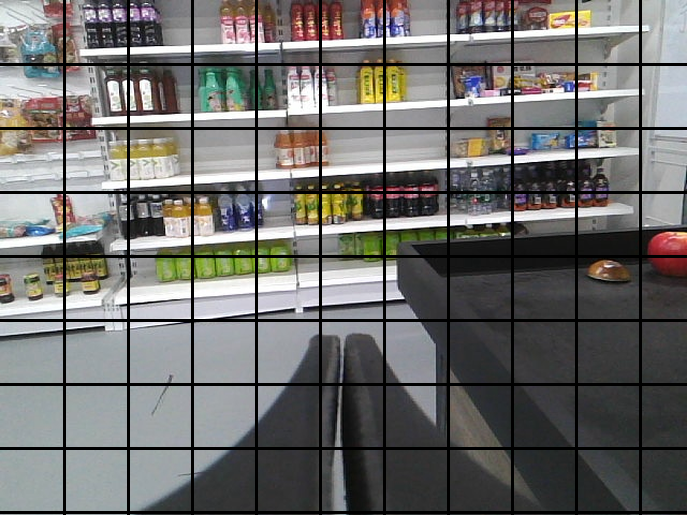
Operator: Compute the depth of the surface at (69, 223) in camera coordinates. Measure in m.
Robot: It's 2.74 meters away.
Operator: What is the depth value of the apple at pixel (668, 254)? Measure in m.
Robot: Estimated at 1.01 meters.
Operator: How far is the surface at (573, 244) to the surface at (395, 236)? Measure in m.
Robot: It's about 1.79 meters.
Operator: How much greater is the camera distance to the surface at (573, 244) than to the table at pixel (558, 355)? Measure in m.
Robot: Around 0.39 meters, I think.
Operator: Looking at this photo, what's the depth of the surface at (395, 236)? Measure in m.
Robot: The surface at (395, 236) sits about 2.90 meters away.
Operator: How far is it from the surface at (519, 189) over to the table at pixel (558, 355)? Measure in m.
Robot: 2.19 meters or so.
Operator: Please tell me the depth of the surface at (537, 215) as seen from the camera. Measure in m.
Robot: It's 2.74 meters away.
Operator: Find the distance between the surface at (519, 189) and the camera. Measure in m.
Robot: Roughly 2.79 meters from the viewpoint.
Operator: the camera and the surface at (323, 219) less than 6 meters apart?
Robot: yes
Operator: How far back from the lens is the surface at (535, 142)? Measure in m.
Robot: Somewhere near 2.88 meters.
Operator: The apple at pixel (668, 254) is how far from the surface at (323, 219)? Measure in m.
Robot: I get 1.86 meters.
